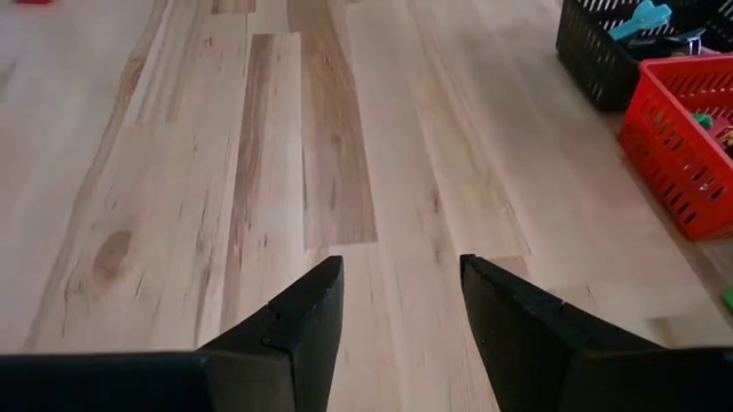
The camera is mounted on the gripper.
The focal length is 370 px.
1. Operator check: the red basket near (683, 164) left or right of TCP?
right
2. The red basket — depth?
approx. 21.3 cm
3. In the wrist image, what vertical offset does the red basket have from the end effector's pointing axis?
up by 0.4 cm
